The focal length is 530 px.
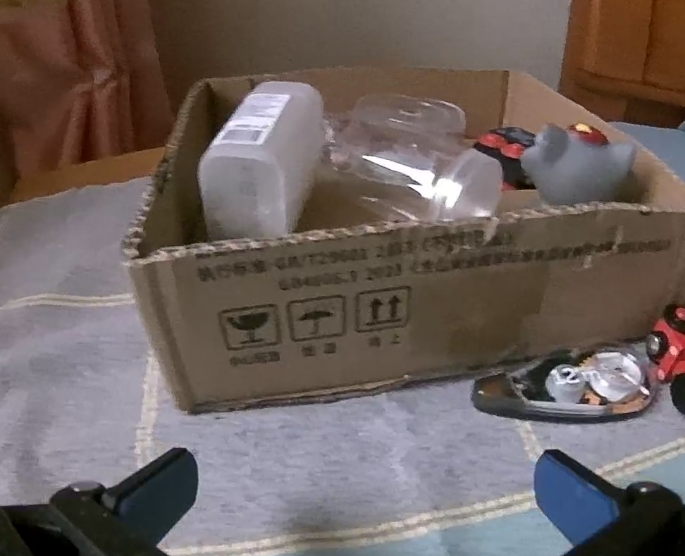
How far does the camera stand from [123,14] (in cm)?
61.7

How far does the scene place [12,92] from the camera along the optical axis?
56.7cm

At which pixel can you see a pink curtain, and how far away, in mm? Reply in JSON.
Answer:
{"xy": [56, 12], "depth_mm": 504}

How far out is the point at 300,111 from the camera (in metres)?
0.26

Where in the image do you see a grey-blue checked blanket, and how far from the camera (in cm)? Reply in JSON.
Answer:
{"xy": [20, 364], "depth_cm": 22.6}

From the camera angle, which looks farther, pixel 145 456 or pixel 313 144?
pixel 313 144

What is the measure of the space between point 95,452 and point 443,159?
208mm

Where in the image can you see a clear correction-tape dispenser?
(577,385)

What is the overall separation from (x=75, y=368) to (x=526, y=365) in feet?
0.69

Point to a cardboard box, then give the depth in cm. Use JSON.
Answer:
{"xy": [443, 308], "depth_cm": 19.6}

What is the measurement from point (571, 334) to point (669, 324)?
51 millimetres

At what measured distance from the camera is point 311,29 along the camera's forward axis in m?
0.87

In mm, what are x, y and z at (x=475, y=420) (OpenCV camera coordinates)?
(54, 58, 204)

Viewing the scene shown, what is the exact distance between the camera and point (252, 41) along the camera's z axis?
86.5cm

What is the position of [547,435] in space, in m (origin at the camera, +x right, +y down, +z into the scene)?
(0.084, 0.064, 0.197)

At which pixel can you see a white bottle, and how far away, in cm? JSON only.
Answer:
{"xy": [260, 174], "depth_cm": 22.9}

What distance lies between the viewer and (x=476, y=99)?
1.325 ft

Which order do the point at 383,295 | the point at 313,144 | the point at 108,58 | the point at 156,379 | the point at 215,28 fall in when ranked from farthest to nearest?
the point at 215,28 → the point at 108,58 → the point at 313,144 → the point at 156,379 → the point at 383,295

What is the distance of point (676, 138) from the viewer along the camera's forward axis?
74.1cm

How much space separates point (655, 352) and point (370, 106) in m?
0.24

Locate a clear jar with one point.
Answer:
(415, 167)

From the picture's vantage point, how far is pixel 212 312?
0.18 meters

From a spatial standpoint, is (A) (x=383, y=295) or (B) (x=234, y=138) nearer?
(A) (x=383, y=295)
